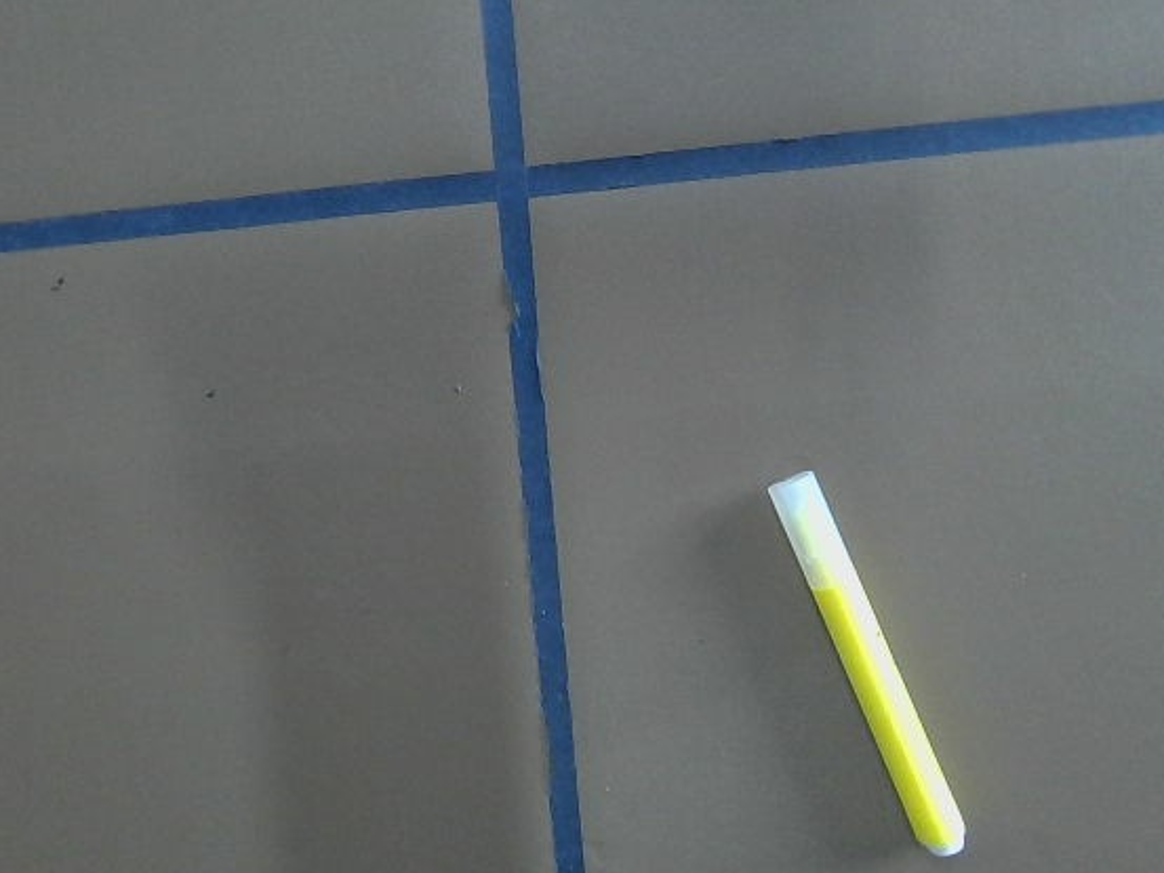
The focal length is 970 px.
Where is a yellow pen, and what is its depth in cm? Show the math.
Position in the image: (868, 663)
Endpoints: (789, 480), (950, 855)
Size in the image = √((950 − 789)² + (855 − 480)²) = 408 px
Real size ≈ 13.7 cm
Depth = focal length × real size / size in the image = 970 × 13.7 / 408 = 32.6 cm
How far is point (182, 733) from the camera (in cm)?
34.4
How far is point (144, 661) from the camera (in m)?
0.34
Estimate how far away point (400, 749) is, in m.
0.34
